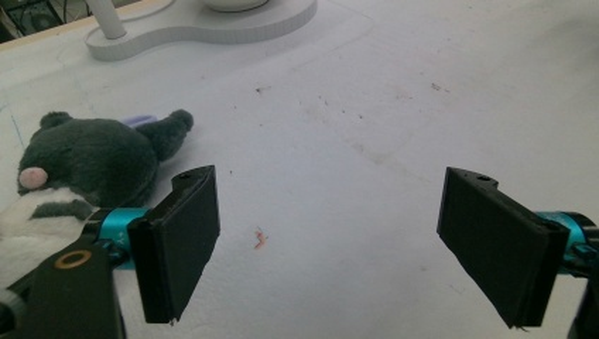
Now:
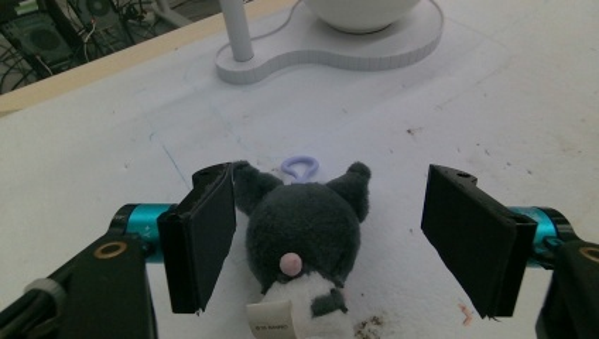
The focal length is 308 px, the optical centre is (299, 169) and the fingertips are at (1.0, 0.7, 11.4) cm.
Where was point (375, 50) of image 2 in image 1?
[244, 23]
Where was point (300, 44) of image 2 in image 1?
[174, 22]
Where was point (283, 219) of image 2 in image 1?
[43, 141]
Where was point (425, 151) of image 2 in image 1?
[268, 106]
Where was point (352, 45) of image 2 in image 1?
[225, 21]
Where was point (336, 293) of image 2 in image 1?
[81, 204]
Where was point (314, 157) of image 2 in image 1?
[154, 114]
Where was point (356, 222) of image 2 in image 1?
[150, 154]
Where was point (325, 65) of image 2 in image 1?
[198, 41]
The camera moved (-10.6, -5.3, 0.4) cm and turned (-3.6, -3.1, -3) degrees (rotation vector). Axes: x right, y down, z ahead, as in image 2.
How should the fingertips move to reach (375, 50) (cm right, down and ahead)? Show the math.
Match in image 1: (244, 23)
Lens distortion: small
Without the rotation = (244, 23) rotated by (3.6, 3.1, 3) degrees = (268, -3)
Shift in x = 268 - 375 = -107 px
Pixels from centre = 268 - 299 = -31 px
Depth = (focal length * move right - pixels from centre * move ahead) / shift = (308 * (-10.6) - (-31) * 0.4) / (-107) = (-3264.8 - (-12.4)) / (-107) = -3252.4 / (-107) = 30.4 cm
Right of the camera ~ 7.5 cm
Down from the camera ~ -11.9 cm
Offset = (right, down, depth) - fingertips = (7.5, -11.9, 30.4) - (1.0, 0.7, 11.4) = (6.5, -12.6, 19.0) cm
Would the fingertips close on that exact spot? no
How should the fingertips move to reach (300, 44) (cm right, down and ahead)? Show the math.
Match in image 1: (174, 22)
Lens distortion: small
Without the rotation = (174, 22) rotated by (3.6, 3.1, 3) degrees = (198, -5)
Shift in x = 198 - 300 = -102 px
Pixels from centre = 198 - 299 = -101 px
Depth = (focal length * move right - pixels from centre * move ahead) / shift = (308 * (-10.6) - (-101) * 0.4) / (-102) = (-3264.8 - (-40.4)) / (-102) = -3224.4 / (-102) = 31.6 cm
Right of the camera = (x - centre x) * depth / focal length = (300 - 299) * 31.6 / 308 = 0.1 cm
Down from the camera = (y - centre y) * depth / focal length = (44 - 169) * 31.6 / 308 = -12.8 cm
Offset = (right, down, depth) - fingertips = (0.1, -12.8, 31.6) - (1.0, 0.7, 11.4) = (-0.9, -13.5, 20.2) cm
Would the fingertips close on that exact spot? no
